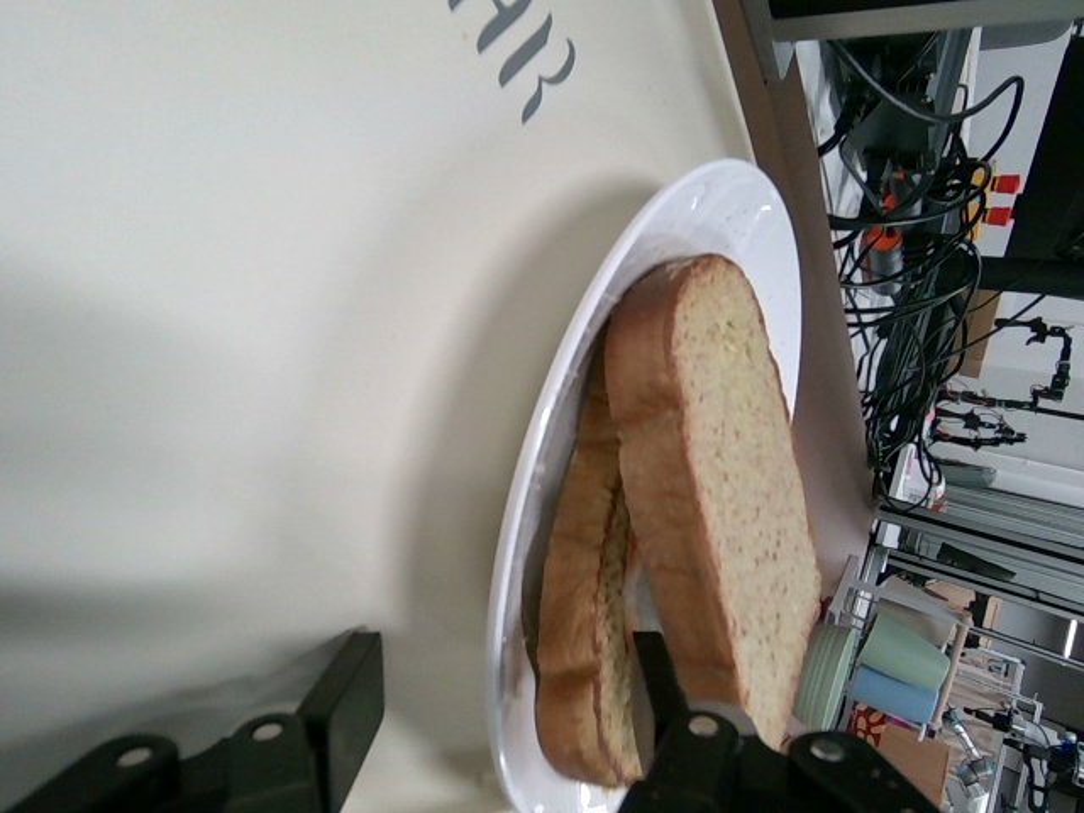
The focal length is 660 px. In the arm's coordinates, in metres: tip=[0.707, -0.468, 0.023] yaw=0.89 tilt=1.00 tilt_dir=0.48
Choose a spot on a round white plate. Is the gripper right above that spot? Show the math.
Round white plate: pixel (724, 210)
Going straight down, the gripper lands at: (434, 624)
Error right in the picture ≈ 0.117 m
Error up in the picture ≈ 0.095 m
Picture right, in the arm's axes = (cos(yaw), sin(yaw)) = (cos(0.89), sin(0.89)) = (0.629, 0.777)
Picture up, in the arm's axes = (-sin(yaw), cos(yaw)) = (-0.777, 0.629)
Move = error right × picture right + error up × picture up = 0.117 × (0.629, 0.777) + 0.095 × (-0.777, 0.629) = (0.000, 0.151) m
Target = tip + move = (0.707, -0.468) + (0.000, 0.151) = (0.707, -0.317) m
Distance to move = √(0.000² + 0.151²) = 0.151 m
Lined up (within 0.02 m)? 0.151 ≥ 0.02, so no
